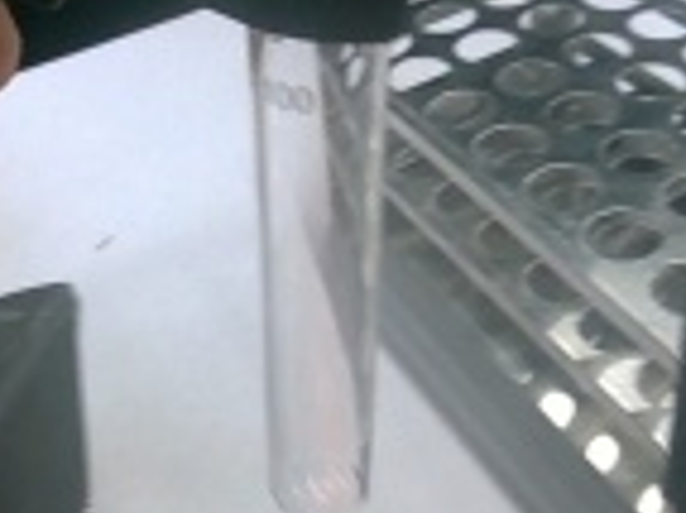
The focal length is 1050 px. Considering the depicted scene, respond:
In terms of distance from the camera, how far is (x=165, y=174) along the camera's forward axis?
0.42 m

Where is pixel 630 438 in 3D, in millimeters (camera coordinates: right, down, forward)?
(71, 45, 257)

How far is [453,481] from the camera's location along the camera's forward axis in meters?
0.29

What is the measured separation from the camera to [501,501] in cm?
28.1

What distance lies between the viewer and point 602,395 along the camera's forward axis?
25.3 cm

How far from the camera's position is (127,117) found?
457mm

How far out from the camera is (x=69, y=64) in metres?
0.50

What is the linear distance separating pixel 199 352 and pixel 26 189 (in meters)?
0.13

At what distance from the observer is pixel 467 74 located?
0.31 metres

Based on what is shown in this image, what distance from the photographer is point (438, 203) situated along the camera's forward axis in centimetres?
30.5

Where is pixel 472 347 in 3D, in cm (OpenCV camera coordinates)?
(4.0, 2.9, 32.7)

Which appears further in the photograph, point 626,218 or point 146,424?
point 146,424

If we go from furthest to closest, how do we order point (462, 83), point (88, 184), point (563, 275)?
point (88, 184)
point (462, 83)
point (563, 275)

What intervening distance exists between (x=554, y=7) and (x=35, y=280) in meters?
0.20

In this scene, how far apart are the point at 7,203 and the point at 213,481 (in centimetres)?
17.8

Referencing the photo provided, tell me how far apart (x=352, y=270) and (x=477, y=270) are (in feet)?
0.59

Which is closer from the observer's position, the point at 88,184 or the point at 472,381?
the point at 472,381
